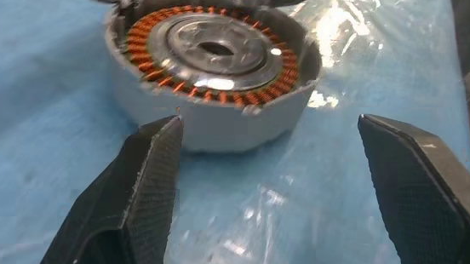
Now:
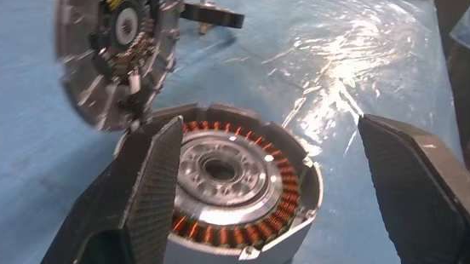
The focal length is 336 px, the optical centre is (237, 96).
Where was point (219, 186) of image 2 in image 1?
[217, 58]
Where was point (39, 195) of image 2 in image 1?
[32, 73]
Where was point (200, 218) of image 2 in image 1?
[198, 83]
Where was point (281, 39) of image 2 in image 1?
out of view
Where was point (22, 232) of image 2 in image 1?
[17, 103]
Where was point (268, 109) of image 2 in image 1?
hidden
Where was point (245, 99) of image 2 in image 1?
hidden
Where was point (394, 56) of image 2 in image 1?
out of view
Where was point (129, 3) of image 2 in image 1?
out of view
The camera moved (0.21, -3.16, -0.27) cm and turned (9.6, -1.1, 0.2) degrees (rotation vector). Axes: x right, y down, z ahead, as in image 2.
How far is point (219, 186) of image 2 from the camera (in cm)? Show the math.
Same point in image 1: (217, 58)
Lens distortion: small
With the camera's turn undone = (217, 58) rotated by (-9.6, 1.1, -0.2) degrees = (224, 115)
Parallax in y = 115 - 186 = -71 px
Pixels from centre = 115 - 96 = 19 px
Depth = (focal length * move down - pixels from centre * move ahead) / parallax = (336 * (-3.16) - 19 * (-0.27)) / (-71) = (-1061.76 - (-5.13)) / (-71) = -1056.63 / (-71) = 14.9 cm
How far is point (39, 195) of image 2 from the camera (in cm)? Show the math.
Same point in image 1: (32, 73)
Lens distortion: small
With the camera's turn undone = (32, 73) rotated by (-9.6, 1.1, -0.2) degrees = (40, 130)
Parallax in y = 130 - 195 = -65 px
Pixels from centre = 130 - 96 = 34 px
Depth = (focal length * move down - pixels from centre * move ahead) / parallax = (336 * (-3.16) - 34 * (-0.27)) / (-65) = (-1061.76 - (-9.18)) / (-65) = -1052.58 / (-65) = 16.2 cm
